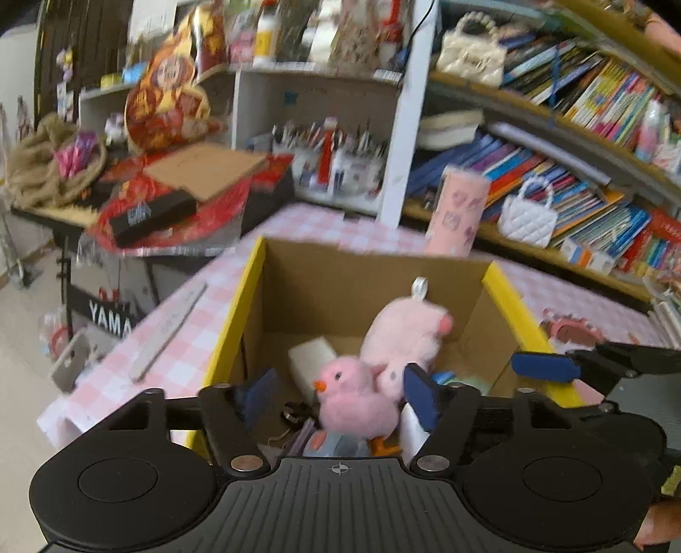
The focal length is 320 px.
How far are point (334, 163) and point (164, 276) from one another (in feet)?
2.525

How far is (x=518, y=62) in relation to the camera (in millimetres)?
436

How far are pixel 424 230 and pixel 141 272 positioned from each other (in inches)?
40.30

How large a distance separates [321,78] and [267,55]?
253mm

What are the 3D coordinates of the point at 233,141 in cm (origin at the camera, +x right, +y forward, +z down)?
(-27.5, 70.6, -38.7)

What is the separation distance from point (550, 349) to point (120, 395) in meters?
0.388

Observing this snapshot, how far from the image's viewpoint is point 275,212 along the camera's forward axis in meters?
0.628

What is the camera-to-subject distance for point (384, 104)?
2.515 ft

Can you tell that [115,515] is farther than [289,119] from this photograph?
No

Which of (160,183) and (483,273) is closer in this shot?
(483,273)

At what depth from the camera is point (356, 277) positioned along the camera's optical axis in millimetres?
314

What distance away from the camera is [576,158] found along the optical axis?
1.742ft

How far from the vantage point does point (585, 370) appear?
150 millimetres

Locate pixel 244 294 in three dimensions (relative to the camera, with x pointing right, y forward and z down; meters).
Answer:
(-0.071, 0.226, 0.000)

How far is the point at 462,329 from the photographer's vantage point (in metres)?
0.359

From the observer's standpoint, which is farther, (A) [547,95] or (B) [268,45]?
(B) [268,45]

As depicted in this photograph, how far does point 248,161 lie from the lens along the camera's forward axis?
24.64 inches
